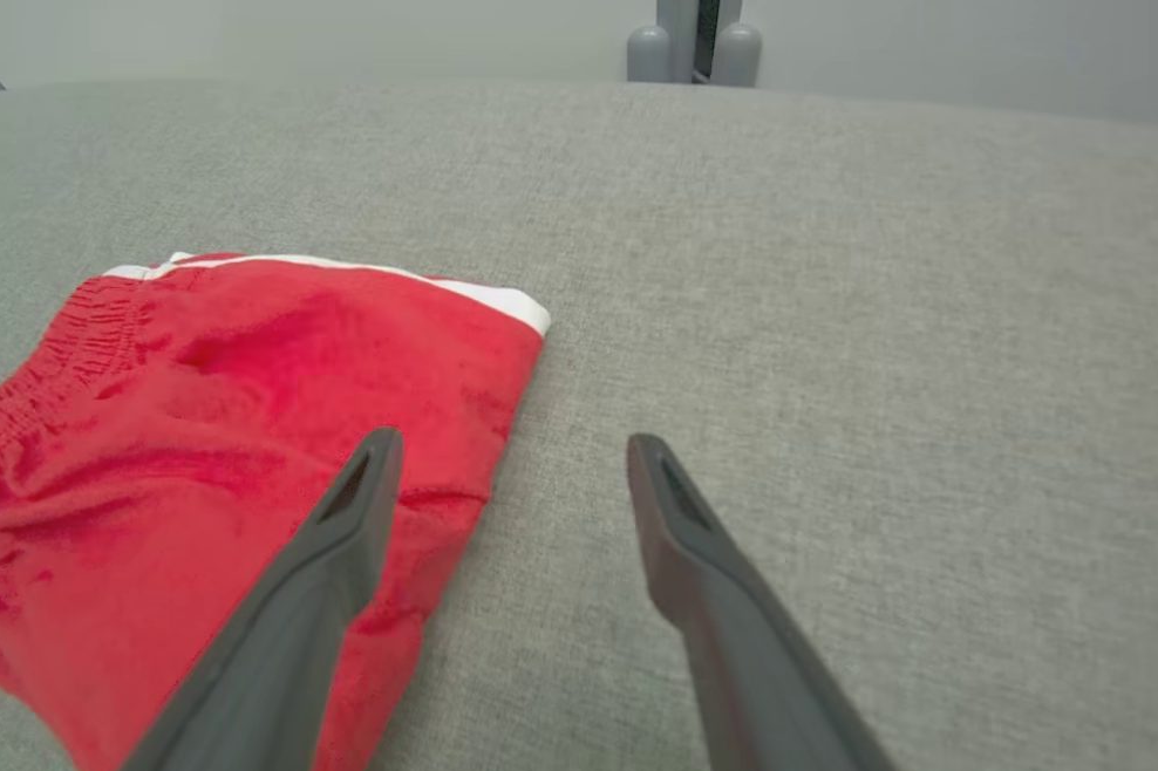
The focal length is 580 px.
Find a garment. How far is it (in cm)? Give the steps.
Position in the image: (172, 468)
Edges: (78, 770), (300, 258)
Apparent size = √((300 - 78)² + (770 - 258)²) = 558 px
Actual size ≈ 14.1 cm
Depth = focal length × actual size / apparent size = 580 × 14.1 / 558 = 14.7 cm
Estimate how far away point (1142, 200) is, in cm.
19.3
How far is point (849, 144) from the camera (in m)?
0.23
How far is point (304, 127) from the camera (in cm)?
30.1
